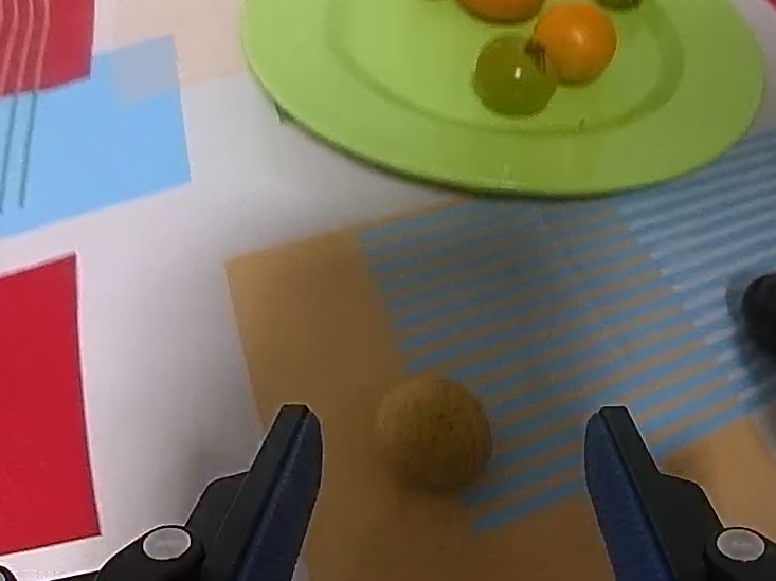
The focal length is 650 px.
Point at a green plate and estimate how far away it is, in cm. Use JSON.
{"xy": [363, 60], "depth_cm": 24.5}
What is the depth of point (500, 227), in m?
0.20
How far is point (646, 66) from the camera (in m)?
0.26
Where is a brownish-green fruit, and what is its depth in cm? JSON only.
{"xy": [434, 428], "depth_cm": 14.1}
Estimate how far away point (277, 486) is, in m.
0.09
